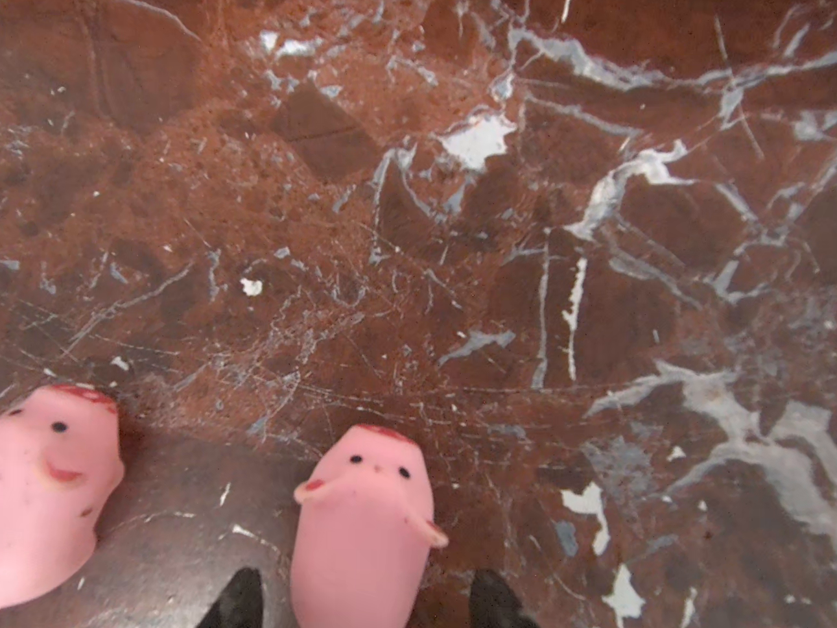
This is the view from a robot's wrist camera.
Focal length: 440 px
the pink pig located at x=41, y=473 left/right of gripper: left
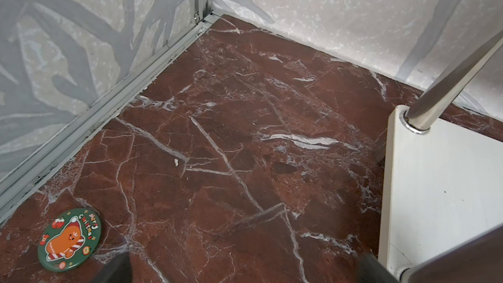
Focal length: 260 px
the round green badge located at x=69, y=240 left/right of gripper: left
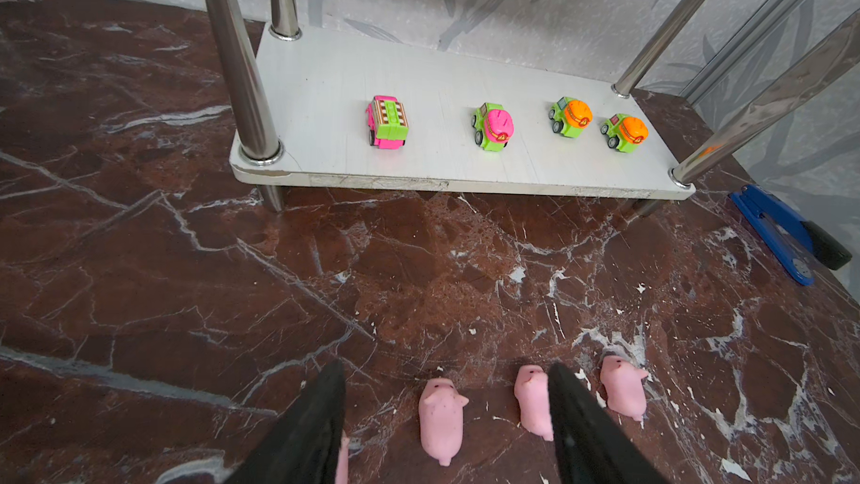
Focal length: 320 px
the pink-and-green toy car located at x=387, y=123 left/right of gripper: left
